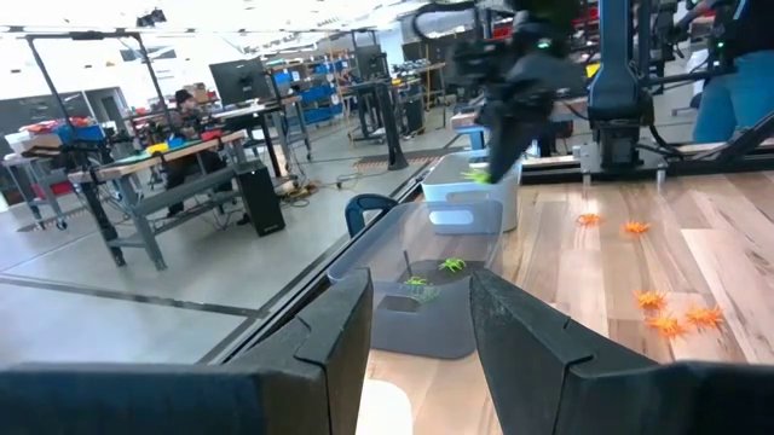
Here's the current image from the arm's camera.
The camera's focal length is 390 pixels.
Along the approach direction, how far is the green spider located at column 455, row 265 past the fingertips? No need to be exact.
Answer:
approximately 34 centimetres
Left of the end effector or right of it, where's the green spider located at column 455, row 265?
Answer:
right
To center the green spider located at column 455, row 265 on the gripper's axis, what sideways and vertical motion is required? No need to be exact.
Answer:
right 7 centimetres, then down 16 centimetres
